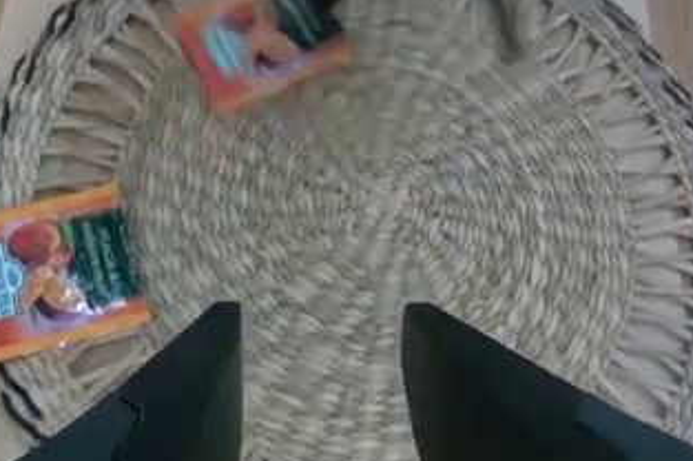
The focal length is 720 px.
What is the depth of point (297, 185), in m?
0.34
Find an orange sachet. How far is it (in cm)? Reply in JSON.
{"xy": [54, 291], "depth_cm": 30.9}
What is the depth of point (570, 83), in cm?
38.1
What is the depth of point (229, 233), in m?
0.33
